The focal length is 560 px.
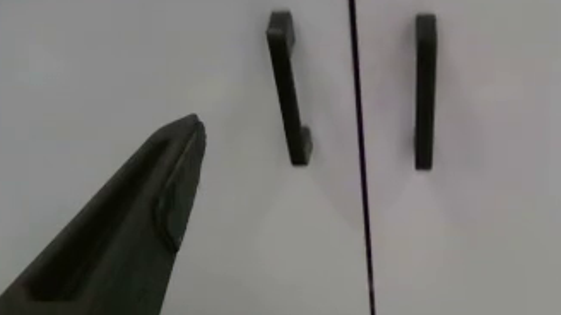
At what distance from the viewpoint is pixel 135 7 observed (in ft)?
1.063

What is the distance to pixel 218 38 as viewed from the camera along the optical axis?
0.329 metres

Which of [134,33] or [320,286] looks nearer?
[134,33]

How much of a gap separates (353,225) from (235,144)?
107 mm

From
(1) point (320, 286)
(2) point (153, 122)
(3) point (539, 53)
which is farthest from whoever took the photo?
(1) point (320, 286)

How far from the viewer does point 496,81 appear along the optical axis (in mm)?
311

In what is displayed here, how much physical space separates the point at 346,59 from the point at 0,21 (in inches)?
7.74

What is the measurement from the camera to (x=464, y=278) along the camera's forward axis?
43.1cm

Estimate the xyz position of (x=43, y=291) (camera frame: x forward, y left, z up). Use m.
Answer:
(0.085, 0.033, -0.019)

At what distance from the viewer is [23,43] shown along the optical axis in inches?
13.98

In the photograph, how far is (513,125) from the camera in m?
0.330

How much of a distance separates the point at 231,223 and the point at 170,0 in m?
0.181

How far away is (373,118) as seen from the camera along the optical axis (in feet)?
1.141

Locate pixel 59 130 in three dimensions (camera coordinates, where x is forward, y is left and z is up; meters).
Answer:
(0.400, 0.144, 0.018)

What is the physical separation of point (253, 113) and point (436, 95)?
0.379 feet

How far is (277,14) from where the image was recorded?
30.4 centimetres

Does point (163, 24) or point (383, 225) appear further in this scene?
point (383, 225)

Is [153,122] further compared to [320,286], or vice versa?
[320,286]

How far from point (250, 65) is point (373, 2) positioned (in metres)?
0.084

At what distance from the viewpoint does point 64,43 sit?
0.350 meters

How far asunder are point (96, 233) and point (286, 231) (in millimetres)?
341

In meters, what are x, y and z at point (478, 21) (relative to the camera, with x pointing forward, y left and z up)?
(0.290, -0.107, 0.074)

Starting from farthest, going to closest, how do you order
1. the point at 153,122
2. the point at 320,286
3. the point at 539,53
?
the point at 320,286 → the point at 153,122 → the point at 539,53
